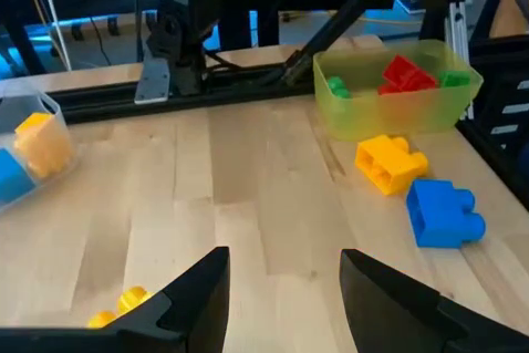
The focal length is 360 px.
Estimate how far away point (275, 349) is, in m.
0.297
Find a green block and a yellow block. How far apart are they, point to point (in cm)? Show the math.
Green block: at (453, 78), depth: about 44.5 cm
Yellow block: at (391, 166), depth: about 39.0 cm
Gap across the image: about 15.5 cm
Depth gap = 44.5 - 39.0 = 5.5 cm
Distance = sqrt(gap across the image^2 + depth gap^2) = sqrt(15.5^2 + 5.5^2) = 16.4 cm
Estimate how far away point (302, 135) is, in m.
0.484
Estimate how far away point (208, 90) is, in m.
0.545
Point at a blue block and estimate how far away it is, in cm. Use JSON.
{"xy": [447, 225], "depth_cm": 33.1}
